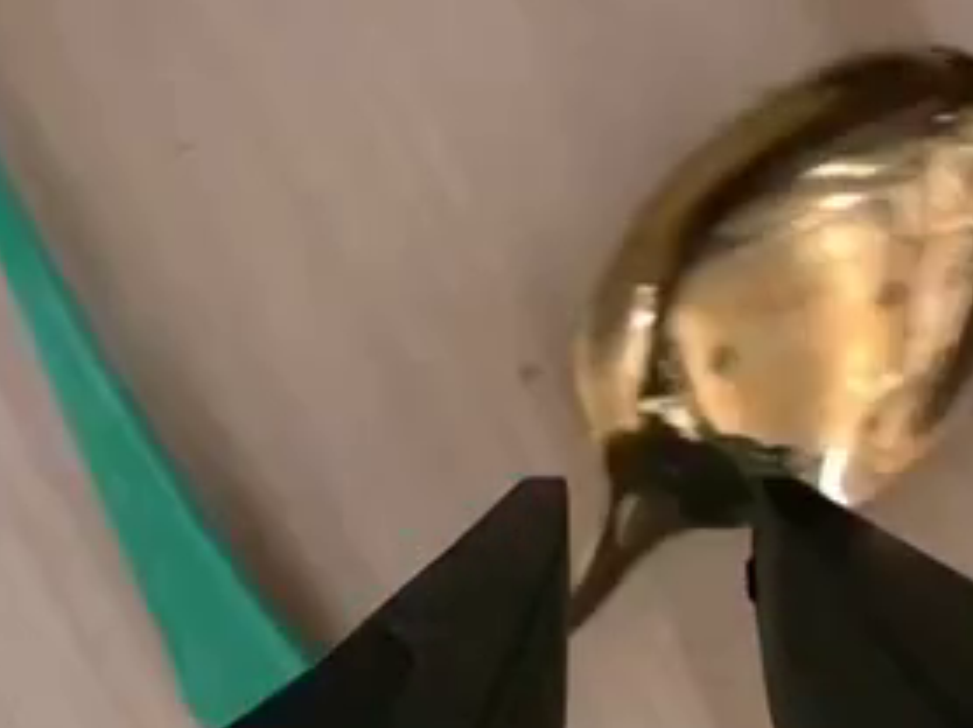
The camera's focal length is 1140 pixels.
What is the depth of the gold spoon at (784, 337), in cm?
12.3
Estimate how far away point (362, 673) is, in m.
0.066
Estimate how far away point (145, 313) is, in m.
0.146
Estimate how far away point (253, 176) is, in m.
0.142
